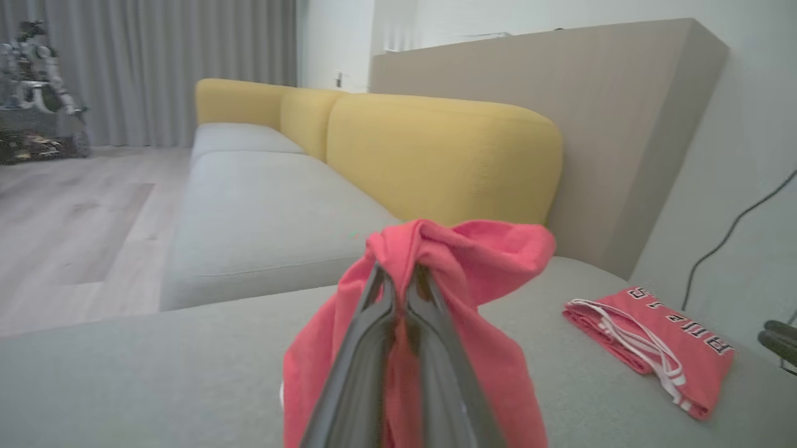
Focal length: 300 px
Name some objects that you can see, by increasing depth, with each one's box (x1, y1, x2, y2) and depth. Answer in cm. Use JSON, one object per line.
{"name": "yellow and gray sofa", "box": [161, 79, 562, 310], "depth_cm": 91.6}
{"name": "gray curtain", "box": [0, 0, 296, 147], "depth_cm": 265.3}

